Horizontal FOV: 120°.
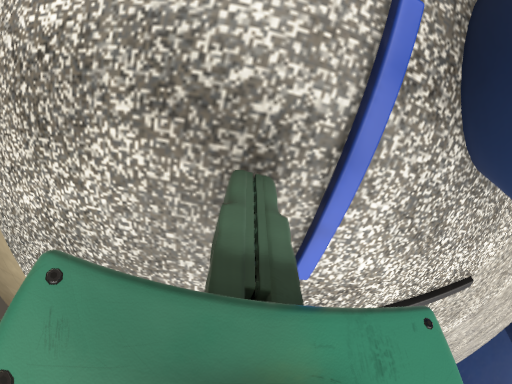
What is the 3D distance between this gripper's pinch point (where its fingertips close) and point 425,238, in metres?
0.148

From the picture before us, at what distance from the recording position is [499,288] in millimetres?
259

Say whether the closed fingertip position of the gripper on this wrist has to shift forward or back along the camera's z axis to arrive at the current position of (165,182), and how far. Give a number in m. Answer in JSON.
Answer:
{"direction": "back", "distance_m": 0.020}

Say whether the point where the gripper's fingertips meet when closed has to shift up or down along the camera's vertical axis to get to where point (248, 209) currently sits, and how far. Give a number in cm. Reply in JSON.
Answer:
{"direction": "down", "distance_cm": 1.8}

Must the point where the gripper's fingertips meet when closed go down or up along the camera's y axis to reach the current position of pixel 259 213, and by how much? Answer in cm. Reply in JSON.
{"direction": "down", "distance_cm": 2.0}

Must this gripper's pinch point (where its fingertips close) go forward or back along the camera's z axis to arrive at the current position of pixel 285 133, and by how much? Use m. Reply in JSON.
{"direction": "back", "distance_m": 0.032}

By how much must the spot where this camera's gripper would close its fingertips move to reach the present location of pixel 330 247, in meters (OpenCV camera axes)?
(0.055, 0.049, 0.011)

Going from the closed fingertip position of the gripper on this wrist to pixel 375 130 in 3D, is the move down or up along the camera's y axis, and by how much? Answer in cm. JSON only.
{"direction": "up", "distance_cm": 1.8}

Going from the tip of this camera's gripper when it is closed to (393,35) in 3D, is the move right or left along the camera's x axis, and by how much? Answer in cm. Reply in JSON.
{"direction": "right", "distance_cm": 6.4}

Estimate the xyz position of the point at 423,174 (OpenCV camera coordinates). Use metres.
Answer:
(0.105, -0.011, 0.128)

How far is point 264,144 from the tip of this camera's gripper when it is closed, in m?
0.033

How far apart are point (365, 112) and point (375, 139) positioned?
0.58 inches

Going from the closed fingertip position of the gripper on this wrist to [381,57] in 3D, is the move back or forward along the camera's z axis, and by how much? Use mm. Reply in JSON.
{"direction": "back", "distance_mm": 59}

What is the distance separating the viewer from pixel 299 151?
0.390 ft

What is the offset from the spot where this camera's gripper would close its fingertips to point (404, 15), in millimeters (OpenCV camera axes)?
(69, -66, -73)

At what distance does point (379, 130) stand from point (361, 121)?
0.010 m

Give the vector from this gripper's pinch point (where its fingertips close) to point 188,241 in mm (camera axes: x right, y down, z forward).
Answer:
(-39, 43, 4)

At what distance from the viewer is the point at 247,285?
66mm

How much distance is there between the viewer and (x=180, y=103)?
0.104 m

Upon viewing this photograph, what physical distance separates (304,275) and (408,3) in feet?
0.550
